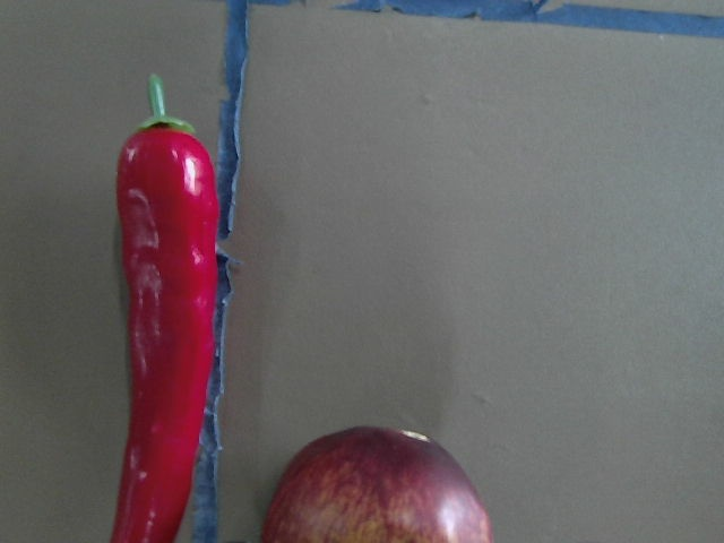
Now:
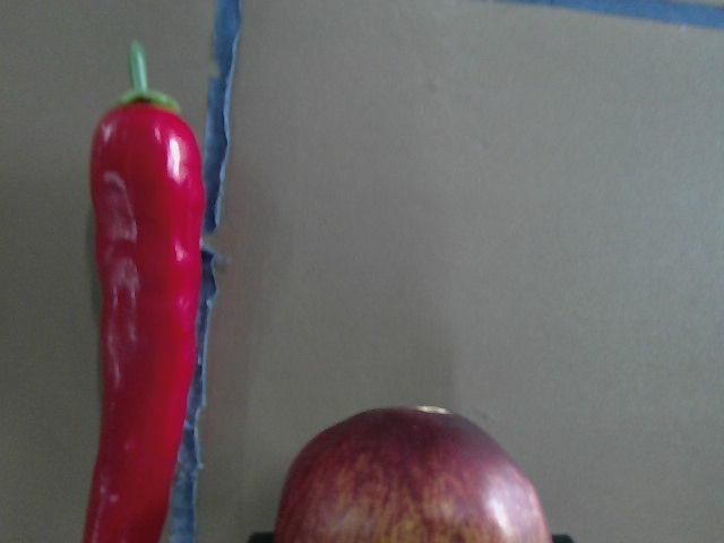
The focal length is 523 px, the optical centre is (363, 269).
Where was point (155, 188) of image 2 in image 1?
[173, 200]
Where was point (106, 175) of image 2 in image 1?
[131, 192]
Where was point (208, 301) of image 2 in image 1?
[224, 300]
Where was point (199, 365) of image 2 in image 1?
[217, 357]
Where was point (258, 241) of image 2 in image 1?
[267, 245]
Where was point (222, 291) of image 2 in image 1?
[236, 290]
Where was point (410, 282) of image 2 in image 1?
[407, 279]
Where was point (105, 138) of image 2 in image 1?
[129, 159]
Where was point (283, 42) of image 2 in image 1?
[286, 65]
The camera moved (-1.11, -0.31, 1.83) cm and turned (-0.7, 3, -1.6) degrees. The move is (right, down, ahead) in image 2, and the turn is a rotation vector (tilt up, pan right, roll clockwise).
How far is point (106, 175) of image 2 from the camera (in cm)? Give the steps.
Same point in image 1: (131, 192)
Lens distortion: small
Without the rotation = (131, 192) rotated by (0.7, -3, 1.6) degrees = (99, 176)
Shift in x = 99 - 106 = -7 px, too small to triangulate
Depth: about 16.2 cm
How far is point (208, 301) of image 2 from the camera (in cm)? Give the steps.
Same point in image 1: (224, 300)
Lens distortion: small
Without the rotation = (224, 300) rotated by (0.7, -3, 1.6) degrees = (194, 290)
Shift in x = 194 - 208 = -14 px
Pixels from centre = 194 - 363 = -169 px
Depth = (focal length * move right - pixels from centre * move ahead) / shift = (523 * (-1.11) - (-169) * 1.83) / (-14) = (-580.53 - (-309.27)) / (-14) = -271.26 / (-14) = 19.4 cm
